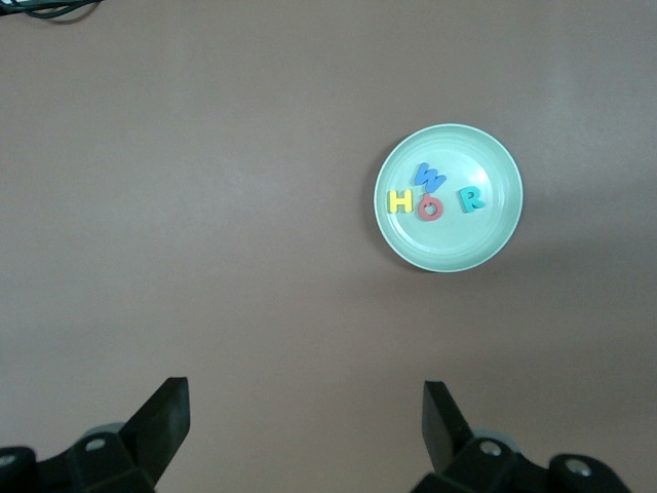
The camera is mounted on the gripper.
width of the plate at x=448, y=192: 8 inches
